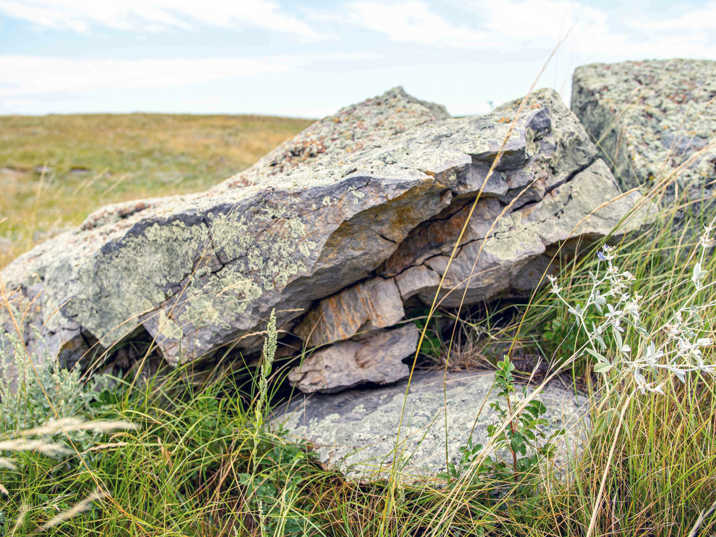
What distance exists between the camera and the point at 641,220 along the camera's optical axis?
340 centimetres

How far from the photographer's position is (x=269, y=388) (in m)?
3.47

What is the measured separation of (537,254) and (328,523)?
88.8 inches

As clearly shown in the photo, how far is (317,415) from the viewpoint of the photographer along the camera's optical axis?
3051mm

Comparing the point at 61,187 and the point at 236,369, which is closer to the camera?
the point at 236,369

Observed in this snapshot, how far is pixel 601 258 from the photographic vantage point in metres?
2.17

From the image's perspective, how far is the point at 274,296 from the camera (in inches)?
116

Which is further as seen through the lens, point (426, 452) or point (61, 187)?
point (61, 187)

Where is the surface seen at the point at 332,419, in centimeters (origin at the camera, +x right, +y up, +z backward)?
(-18, -105, -298)

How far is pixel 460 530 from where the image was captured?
205 centimetres

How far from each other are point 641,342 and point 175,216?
3.04 meters

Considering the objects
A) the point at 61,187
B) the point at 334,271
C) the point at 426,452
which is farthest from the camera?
the point at 61,187

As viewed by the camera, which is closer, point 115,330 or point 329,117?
point 115,330

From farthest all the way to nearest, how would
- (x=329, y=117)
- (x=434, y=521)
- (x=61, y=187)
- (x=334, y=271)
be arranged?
(x=61, y=187) > (x=329, y=117) > (x=334, y=271) > (x=434, y=521)

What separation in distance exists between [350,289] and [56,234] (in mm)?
6083

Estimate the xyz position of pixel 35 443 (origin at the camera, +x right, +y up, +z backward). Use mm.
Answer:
(-1766, -964, -2385)

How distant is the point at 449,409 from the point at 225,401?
1.73 m

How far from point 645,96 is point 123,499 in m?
5.95

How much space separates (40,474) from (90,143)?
35910 mm

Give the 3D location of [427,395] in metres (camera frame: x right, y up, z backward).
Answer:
(0.48, -0.88, -2.92)

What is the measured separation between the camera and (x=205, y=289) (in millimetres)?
3108

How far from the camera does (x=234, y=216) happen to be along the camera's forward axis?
297 cm

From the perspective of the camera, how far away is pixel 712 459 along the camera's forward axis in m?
2.00
